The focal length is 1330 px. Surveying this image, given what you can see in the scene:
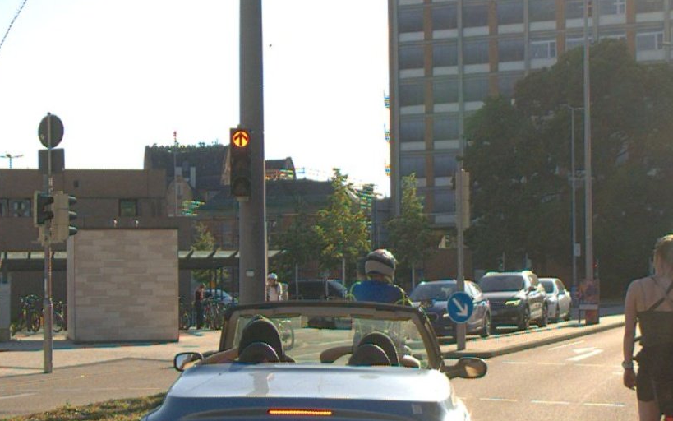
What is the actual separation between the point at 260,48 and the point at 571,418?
5734 mm

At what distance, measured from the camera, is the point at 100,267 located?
34.2 meters

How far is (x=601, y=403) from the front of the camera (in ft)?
55.6

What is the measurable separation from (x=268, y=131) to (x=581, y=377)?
7.26 m

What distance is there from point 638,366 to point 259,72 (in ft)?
28.4

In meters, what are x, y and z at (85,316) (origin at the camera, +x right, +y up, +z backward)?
(-6.49, -2.63, -34.03)

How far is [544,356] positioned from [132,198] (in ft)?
160

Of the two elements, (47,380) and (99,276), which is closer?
(47,380)

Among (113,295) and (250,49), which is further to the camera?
(113,295)

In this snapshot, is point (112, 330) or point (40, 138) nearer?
point (40, 138)

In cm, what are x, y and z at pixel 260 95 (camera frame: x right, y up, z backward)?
(-95, 136, -1654)

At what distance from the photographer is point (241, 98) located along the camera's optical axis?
54.2 ft

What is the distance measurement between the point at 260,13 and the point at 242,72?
2.44 feet

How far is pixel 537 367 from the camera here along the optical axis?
2296cm

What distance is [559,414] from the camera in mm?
15604

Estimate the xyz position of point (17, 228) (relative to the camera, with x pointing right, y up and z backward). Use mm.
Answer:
(-14944, -766, -61711)

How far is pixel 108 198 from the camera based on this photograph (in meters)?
71.9

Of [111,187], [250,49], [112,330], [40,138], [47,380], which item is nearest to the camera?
[250,49]

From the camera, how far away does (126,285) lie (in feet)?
113

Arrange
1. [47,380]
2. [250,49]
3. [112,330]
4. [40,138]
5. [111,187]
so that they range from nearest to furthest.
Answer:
1. [250,49]
2. [47,380]
3. [40,138]
4. [112,330]
5. [111,187]

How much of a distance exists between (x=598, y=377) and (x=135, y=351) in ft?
38.5

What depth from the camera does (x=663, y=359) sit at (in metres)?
8.63

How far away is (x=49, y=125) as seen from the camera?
2454 cm
